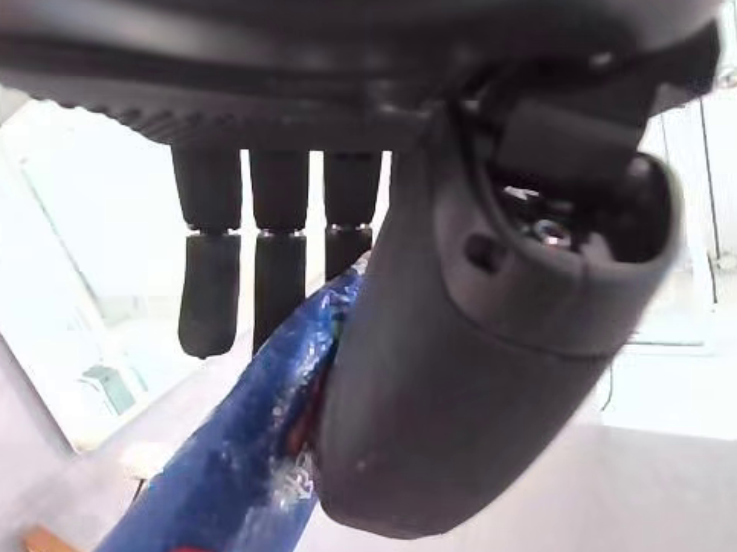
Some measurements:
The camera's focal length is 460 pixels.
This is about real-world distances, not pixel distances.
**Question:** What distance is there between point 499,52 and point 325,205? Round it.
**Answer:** 10 centimeters

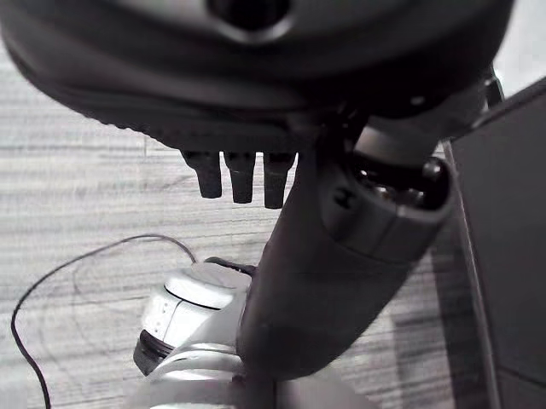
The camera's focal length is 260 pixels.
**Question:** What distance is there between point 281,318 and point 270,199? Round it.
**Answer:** 7 centimeters

